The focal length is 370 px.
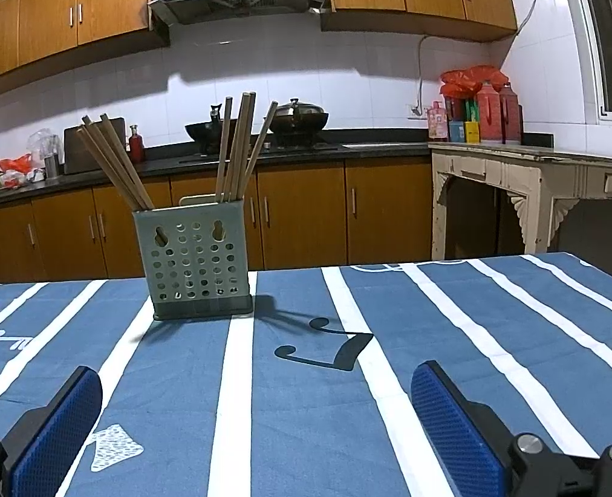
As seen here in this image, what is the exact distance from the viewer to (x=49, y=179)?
1.822 meters

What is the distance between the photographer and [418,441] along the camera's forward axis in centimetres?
24.6

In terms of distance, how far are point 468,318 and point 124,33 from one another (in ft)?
6.343

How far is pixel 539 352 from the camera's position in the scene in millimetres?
336

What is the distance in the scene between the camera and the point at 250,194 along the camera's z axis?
1.588 metres

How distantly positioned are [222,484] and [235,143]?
31.8 cm

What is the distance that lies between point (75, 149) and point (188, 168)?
99.3 cm

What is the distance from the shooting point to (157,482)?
0.206m

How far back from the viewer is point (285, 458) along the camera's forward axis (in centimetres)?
23.6

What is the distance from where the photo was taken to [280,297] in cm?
51.1

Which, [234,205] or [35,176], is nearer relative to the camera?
[234,205]

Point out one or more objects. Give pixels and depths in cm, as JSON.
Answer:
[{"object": "worn cream side table", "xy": [554, 205], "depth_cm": 85.6}, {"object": "blue striped tablecloth", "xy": [300, 411], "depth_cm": 28.6}, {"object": "grey-green perforated utensil holder", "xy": [196, 263], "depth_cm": 43.5}]

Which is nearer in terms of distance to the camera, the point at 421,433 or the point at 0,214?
the point at 421,433

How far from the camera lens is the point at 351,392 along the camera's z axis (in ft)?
1.015

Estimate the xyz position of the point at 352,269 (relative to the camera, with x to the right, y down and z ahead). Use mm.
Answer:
(75, 33, 604)

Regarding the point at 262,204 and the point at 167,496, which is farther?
the point at 262,204

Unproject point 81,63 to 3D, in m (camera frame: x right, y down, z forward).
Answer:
(-1.304, -1.143, 1.749)

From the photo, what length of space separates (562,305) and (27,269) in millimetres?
2137
